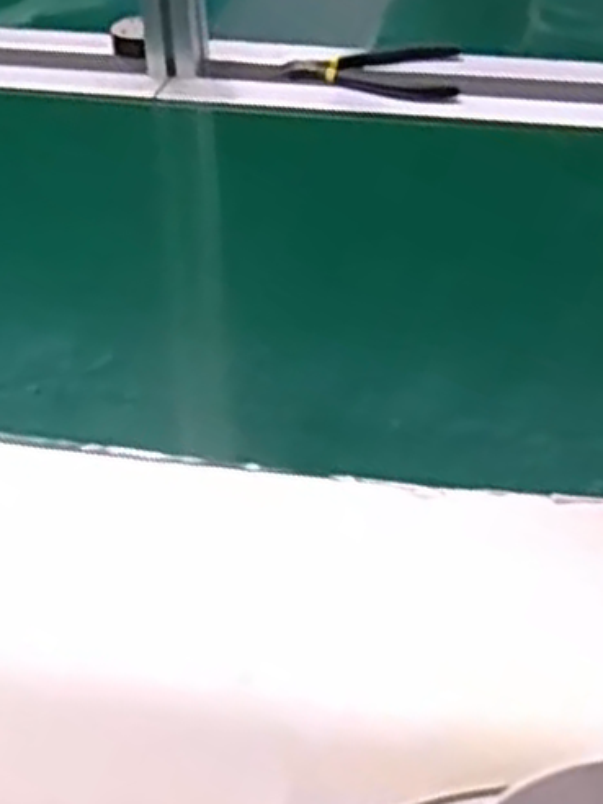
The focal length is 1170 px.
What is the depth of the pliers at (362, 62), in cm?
90.8
